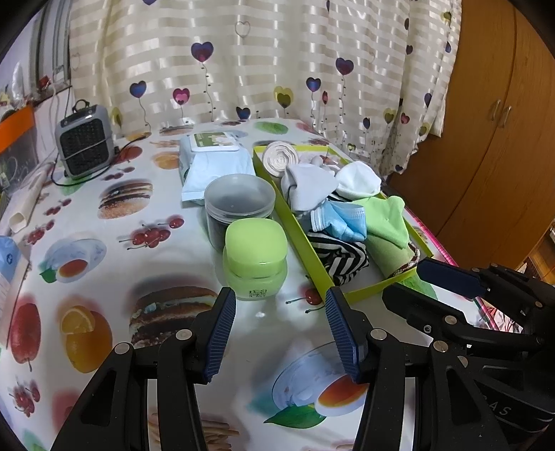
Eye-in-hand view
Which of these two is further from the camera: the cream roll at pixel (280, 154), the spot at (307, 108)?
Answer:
Ranking the cream roll at pixel (280, 154) and the spot at (307, 108) by depth, the farther comes out as the spot at (307, 108).
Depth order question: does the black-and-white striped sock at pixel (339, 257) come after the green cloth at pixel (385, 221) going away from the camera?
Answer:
no
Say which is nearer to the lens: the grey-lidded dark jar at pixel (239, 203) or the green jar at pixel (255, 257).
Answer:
Of the grey-lidded dark jar at pixel (239, 203) and the green jar at pixel (255, 257), the lower depth value goes to the green jar.
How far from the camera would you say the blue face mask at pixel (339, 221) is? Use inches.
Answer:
Relative to the camera, the blue face mask at pixel (339, 221) sits at a depth of 7.7 inches.
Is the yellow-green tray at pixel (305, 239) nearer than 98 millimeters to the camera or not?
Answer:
no
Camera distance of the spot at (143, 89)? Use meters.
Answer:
The spot at (143, 89) is at a depth of 0.404 meters.
